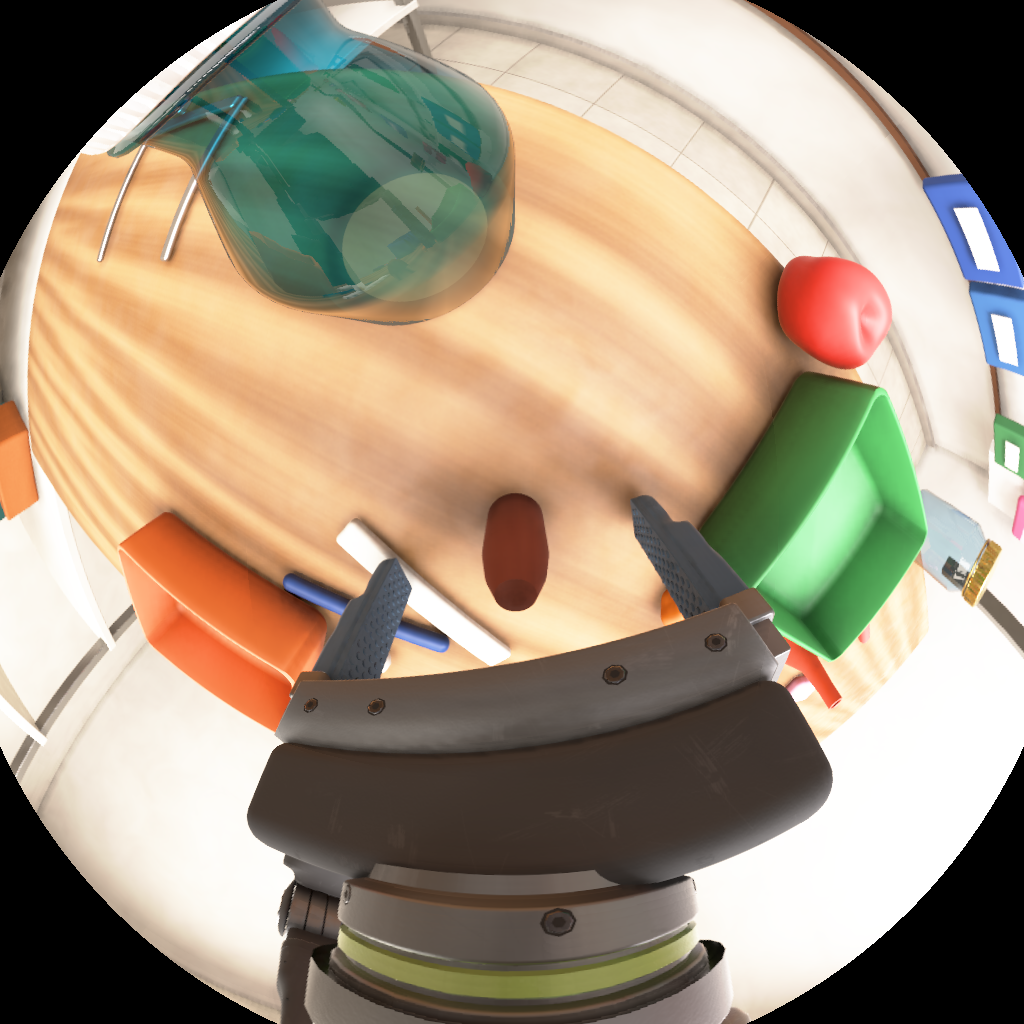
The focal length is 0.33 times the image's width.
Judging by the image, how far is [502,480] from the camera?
151mm

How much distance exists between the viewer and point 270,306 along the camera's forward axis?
0.365ft

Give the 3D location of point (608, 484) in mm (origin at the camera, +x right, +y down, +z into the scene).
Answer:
(44, -13, 151)

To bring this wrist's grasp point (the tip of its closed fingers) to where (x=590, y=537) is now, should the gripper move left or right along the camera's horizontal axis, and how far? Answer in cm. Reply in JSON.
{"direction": "right", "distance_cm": 3.8}

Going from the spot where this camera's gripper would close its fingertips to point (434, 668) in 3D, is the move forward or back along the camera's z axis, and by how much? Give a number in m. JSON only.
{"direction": "forward", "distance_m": 0.054}

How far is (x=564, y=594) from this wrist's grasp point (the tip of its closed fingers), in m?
0.047

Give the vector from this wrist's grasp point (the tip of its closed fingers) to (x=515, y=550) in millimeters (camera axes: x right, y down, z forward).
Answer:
(0, -3, -40)

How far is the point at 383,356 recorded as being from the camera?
0.414ft

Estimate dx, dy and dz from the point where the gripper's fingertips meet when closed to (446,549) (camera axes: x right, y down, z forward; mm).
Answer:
(-33, 2, 13)

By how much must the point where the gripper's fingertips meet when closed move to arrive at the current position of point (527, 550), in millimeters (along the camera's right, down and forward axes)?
(4, -3, -39)

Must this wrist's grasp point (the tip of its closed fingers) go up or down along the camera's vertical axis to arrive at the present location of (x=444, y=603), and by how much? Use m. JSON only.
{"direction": "down", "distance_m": 0.032}

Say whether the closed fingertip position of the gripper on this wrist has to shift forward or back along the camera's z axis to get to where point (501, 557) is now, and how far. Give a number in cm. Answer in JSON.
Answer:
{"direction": "back", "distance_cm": 4.1}

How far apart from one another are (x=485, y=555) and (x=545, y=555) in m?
0.022

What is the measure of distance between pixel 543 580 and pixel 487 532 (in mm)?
31

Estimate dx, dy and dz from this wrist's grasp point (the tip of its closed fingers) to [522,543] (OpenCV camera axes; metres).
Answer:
(0.003, -0.006, -0.037)

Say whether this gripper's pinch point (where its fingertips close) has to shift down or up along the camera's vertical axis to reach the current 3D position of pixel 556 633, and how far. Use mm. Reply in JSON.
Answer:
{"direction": "down", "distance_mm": 56}

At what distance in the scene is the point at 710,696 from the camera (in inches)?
1.76

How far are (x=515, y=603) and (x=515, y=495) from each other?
0.192 ft

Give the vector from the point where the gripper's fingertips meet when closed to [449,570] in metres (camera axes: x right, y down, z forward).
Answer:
(-0.033, 0.014, 0.018)

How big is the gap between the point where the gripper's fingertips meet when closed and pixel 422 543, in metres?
0.047
